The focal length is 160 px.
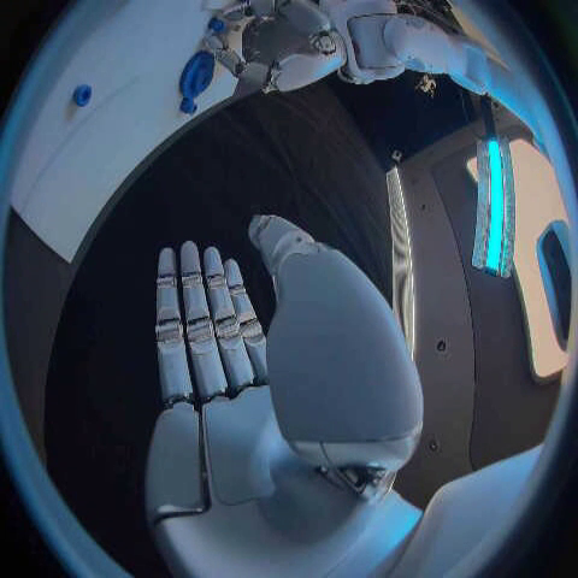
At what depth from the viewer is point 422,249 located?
1.487 metres

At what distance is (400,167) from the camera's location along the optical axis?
1948 mm

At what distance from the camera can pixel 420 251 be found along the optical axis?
1501 mm

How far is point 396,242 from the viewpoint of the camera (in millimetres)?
1775

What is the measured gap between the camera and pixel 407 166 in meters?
1.821

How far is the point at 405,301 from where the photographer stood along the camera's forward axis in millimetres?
1513

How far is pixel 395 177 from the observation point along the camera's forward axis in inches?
78.44
